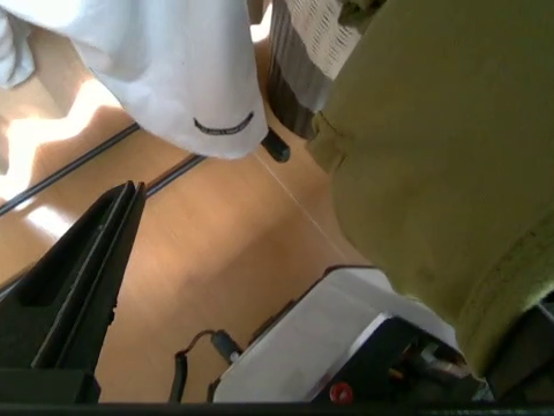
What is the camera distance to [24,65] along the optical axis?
2.003ft

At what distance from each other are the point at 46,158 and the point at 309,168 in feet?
2.013

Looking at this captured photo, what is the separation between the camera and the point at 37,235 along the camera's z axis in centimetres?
77.2

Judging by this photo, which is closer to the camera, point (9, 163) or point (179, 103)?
point (179, 103)

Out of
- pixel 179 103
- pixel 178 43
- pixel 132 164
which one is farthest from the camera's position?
pixel 132 164

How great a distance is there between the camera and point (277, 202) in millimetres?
880

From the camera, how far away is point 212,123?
1.817ft

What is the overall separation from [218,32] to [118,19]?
108mm

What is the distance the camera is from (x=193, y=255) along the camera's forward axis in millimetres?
810

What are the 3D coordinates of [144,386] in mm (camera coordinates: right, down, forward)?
(-260, 349, 717)

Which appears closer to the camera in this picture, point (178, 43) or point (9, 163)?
point (178, 43)

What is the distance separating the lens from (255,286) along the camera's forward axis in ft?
2.661

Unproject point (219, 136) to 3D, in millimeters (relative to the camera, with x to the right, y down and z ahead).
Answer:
(-91, -109, 579)

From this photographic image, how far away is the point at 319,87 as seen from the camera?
0.719 meters

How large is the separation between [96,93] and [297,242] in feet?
1.945

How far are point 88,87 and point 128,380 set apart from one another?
654 mm

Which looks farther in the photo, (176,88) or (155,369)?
(155,369)

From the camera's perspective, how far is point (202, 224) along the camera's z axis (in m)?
0.836

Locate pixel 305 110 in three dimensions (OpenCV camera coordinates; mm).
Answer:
(57, -211, 824)

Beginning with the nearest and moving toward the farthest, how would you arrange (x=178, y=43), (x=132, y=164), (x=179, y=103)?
(x=178, y=43), (x=179, y=103), (x=132, y=164)

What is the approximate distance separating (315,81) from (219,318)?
0.509m

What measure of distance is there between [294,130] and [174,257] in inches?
16.33

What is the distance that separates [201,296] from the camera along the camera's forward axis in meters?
0.786
